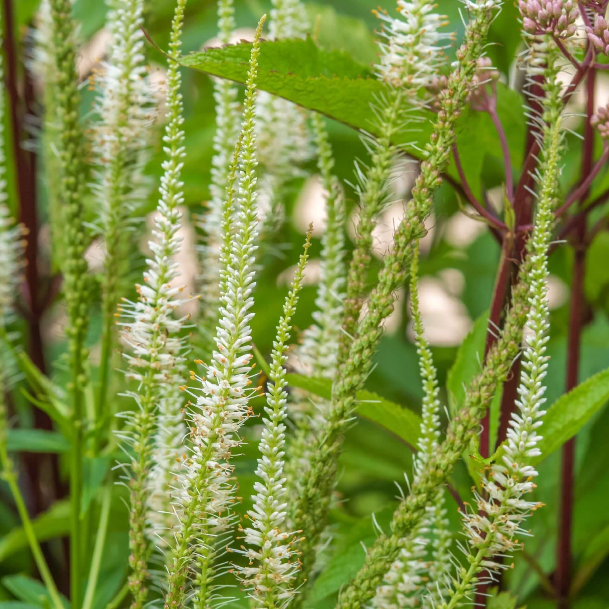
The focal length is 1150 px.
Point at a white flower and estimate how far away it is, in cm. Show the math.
Pixel: (272, 480)
Endpoints: (263, 605), (309, 233)
Size in pixels = sqrt((309 - 263)^2 + (605 - 233)^2) = 375 px
Physical size ≈ 10.8 cm
Distance = focal length * physical size / size in pixels = 1150 * 10.8 / 375 = 33.1 cm
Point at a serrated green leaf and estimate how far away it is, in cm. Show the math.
Pixel: (357, 97)
Endpoints: (186, 55), (522, 148)
Size in pixels = sqrt((522 - 186)^2 + (148 - 55)^2) = 349 px
Physical size ≈ 11.7 cm
Distance = focal length * physical size / size in pixels = 1150 * 11.7 / 349 = 38.6 cm
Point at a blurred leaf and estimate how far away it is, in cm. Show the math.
Pixel: (469, 371)
Endpoints: (468, 461), (475, 320)
Size in pixels = sqrt((475 - 468)^2 + (461 - 320)^2) = 141 px
Physical size ≈ 5.1 cm
Distance = focal length * physical size / size in pixels = 1150 * 5.1 / 141 = 41.6 cm
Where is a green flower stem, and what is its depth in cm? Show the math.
Pixel: (385, 303)
Endpoints: (295, 601), (479, 13)
Size in pixels = sqrt((479 - 295)^2 + (601 - 13)^2) = 616 px
Physical size ≈ 17.9 cm
Distance = focal length * physical size / size in pixels = 1150 * 17.9 / 616 = 33.4 cm
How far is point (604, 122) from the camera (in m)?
0.378
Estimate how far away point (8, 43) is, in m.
0.535
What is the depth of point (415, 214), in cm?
33.1
